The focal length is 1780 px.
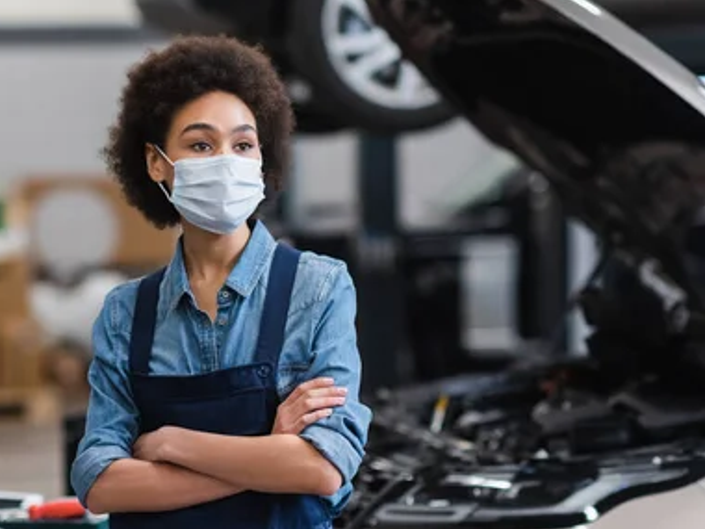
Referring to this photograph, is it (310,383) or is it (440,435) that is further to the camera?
(440,435)

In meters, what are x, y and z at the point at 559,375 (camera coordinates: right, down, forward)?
(0.53, 0.29, 4.61)

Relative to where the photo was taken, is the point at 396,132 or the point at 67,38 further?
the point at 67,38

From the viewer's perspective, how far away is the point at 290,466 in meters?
2.63

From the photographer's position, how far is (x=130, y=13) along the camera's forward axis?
13.0 meters

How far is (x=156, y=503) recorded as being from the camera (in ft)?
8.79

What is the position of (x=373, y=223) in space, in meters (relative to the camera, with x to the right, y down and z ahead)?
(0.10, -0.19, 8.09)

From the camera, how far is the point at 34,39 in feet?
42.2

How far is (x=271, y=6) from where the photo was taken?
633 cm

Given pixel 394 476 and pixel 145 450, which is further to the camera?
pixel 394 476

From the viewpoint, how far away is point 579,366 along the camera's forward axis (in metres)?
4.64

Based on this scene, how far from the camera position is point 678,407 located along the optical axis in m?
4.00

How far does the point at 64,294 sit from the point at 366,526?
7.11 m

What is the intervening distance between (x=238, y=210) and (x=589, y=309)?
6.43ft

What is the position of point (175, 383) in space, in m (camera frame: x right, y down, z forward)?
(-0.27, 0.18, 2.72)

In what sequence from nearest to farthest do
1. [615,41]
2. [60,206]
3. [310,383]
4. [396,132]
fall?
[310,383] → [615,41] → [396,132] → [60,206]

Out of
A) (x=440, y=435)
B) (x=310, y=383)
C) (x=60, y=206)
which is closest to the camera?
(x=310, y=383)

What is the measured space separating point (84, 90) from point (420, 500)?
32.1 feet

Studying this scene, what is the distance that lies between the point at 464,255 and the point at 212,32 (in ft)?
9.02

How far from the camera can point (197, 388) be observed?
271cm

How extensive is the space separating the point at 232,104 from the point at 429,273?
5859 millimetres

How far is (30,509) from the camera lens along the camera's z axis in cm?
373

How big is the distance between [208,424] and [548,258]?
689 centimetres
